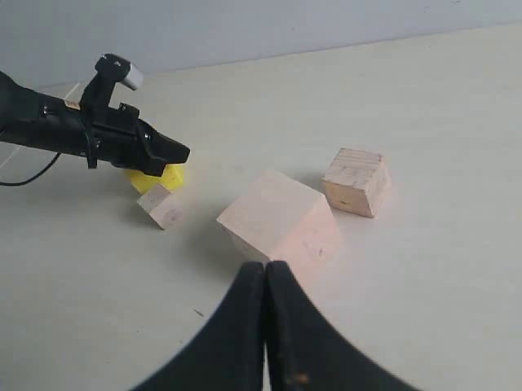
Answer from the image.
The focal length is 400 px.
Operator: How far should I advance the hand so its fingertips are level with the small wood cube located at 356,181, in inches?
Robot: 10.9 in
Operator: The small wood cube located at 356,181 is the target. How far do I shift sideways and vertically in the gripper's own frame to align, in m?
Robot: 0.098 m to the right; 0.068 m down
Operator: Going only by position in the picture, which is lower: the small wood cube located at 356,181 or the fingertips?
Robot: the fingertips
